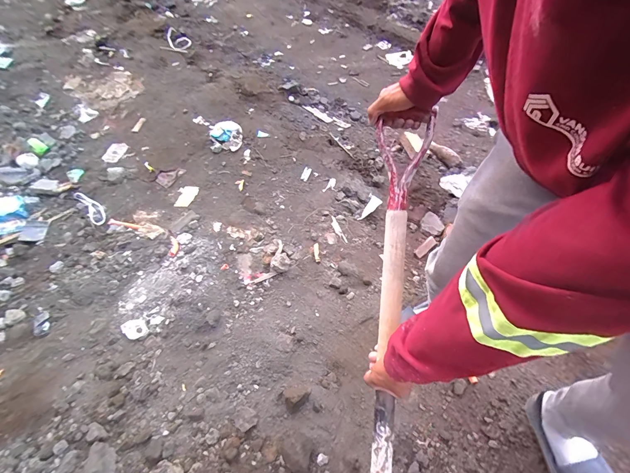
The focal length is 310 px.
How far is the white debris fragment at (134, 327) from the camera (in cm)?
101.7
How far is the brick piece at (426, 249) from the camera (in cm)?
114.0
